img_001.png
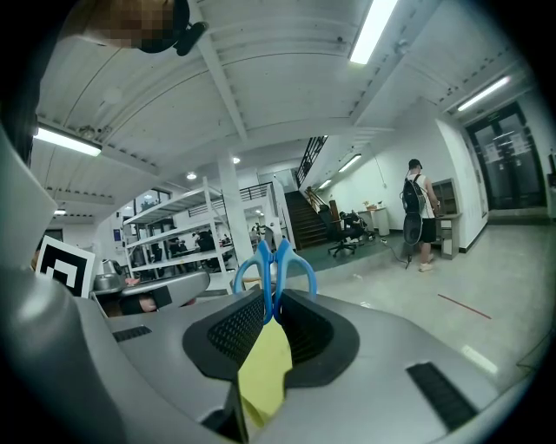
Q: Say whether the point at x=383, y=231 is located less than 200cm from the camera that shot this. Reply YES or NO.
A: NO
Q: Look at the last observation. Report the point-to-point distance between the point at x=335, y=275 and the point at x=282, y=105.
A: 271cm
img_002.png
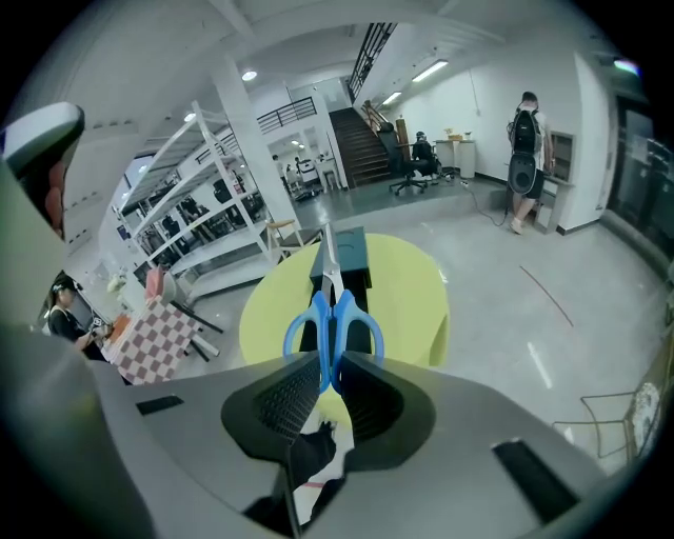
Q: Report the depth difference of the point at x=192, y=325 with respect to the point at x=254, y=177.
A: -50cm
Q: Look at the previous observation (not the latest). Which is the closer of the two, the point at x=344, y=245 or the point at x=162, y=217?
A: the point at x=162, y=217
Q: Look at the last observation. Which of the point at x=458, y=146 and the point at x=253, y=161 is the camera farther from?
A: the point at x=458, y=146
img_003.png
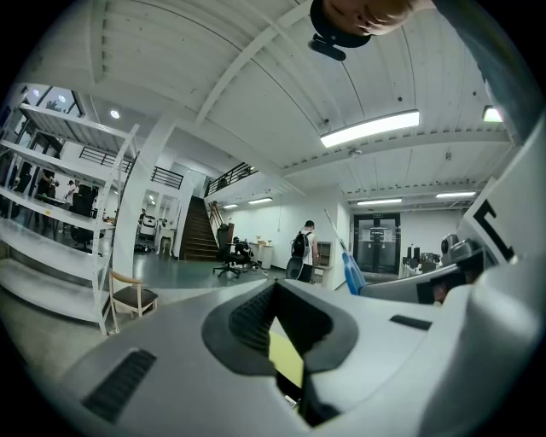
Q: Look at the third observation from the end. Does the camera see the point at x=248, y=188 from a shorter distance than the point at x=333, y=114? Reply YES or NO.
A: NO
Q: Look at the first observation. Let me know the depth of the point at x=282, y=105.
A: 147cm
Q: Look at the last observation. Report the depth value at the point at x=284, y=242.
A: 388cm
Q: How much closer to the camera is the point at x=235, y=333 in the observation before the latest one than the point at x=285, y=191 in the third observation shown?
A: 297cm
